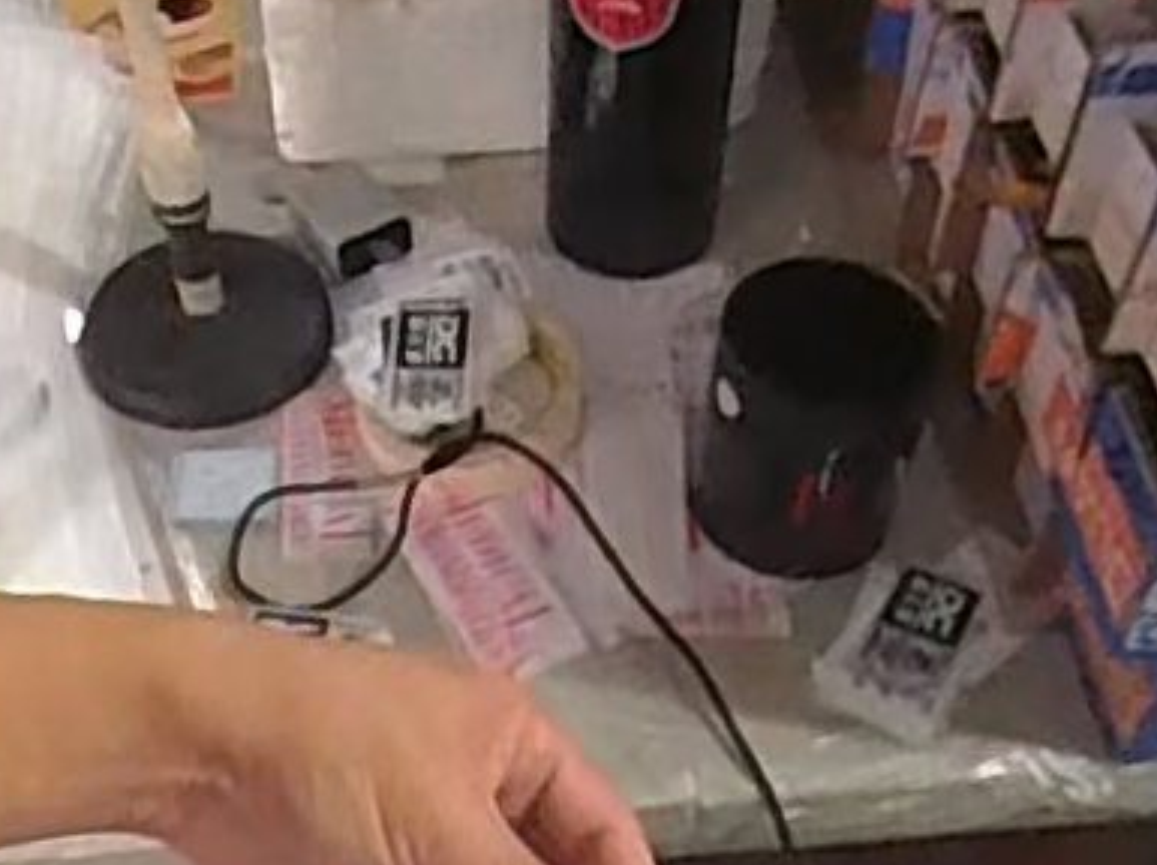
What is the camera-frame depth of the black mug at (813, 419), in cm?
67.1
